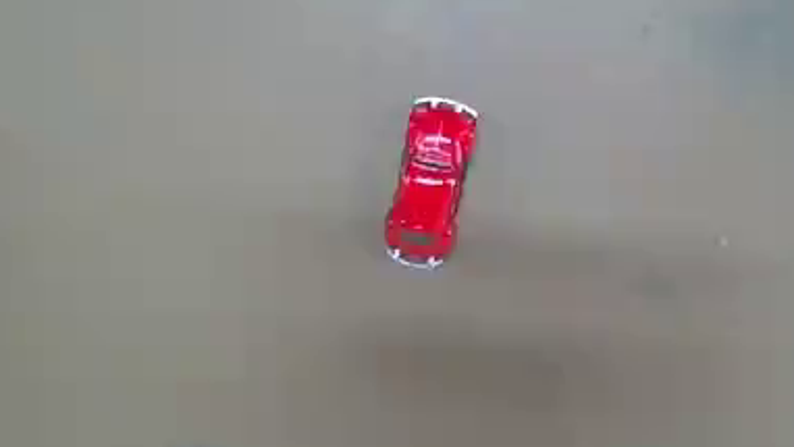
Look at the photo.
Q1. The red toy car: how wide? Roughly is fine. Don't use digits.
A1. forty-two millimetres

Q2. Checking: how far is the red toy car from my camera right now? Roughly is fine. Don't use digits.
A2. five hundred twenty-eight millimetres

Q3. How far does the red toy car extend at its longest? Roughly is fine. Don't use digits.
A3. one hundred eighteen millimetres

